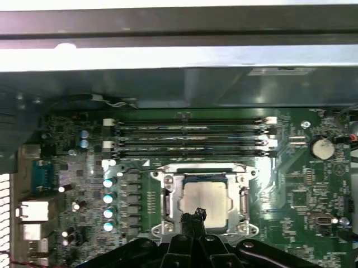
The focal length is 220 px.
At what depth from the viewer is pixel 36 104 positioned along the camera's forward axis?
17.0cm

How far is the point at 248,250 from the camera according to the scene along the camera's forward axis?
0.104 meters

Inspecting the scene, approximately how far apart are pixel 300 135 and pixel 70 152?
0.753ft

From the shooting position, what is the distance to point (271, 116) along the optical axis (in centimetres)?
21.9

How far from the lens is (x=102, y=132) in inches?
8.12

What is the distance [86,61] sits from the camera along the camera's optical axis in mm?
69

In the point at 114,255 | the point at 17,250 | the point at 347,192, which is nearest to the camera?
the point at 114,255

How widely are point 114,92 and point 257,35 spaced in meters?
0.124

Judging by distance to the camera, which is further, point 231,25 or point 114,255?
point 114,255

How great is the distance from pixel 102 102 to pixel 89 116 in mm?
36

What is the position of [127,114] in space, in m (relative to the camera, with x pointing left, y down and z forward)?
(0.050, -0.022, 0.221)

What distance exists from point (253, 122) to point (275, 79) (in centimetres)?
9.3

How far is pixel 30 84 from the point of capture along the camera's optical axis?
0.437 feet

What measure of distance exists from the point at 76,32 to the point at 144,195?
17.6cm

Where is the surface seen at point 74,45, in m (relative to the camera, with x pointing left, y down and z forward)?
(0.033, -0.029, 0.069)

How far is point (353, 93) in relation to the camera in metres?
0.163

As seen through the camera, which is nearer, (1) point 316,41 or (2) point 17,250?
(1) point 316,41

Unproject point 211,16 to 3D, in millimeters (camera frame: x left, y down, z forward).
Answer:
(-10, -37, 67)

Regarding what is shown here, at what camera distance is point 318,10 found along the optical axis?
67 millimetres

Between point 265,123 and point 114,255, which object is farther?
point 265,123

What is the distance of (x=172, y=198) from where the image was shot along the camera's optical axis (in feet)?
0.695

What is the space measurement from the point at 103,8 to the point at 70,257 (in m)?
0.230

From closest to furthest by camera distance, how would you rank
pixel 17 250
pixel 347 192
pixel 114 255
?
pixel 114 255
pixel 17 250
pixel 347 192
